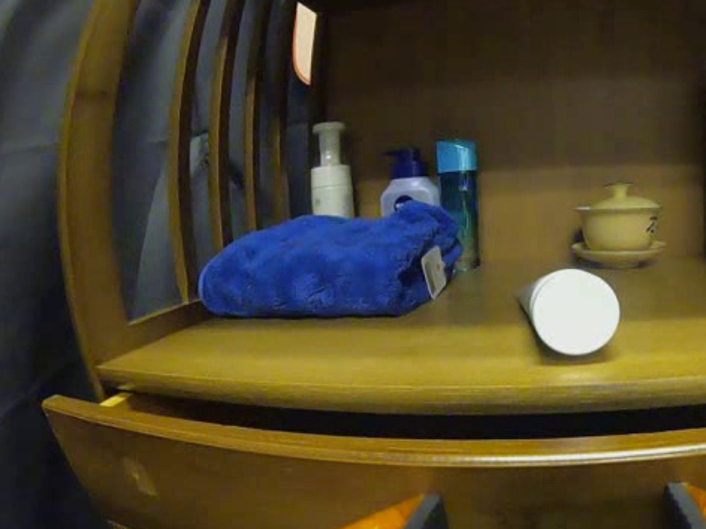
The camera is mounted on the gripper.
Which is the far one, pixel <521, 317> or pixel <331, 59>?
Pixel <331, 59>

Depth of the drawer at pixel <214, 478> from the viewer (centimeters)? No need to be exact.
17 cm

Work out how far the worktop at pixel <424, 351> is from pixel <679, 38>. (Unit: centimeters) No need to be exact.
51 cm

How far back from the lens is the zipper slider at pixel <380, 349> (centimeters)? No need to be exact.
I can't see the zipper slider here.

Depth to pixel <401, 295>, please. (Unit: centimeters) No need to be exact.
31 cm

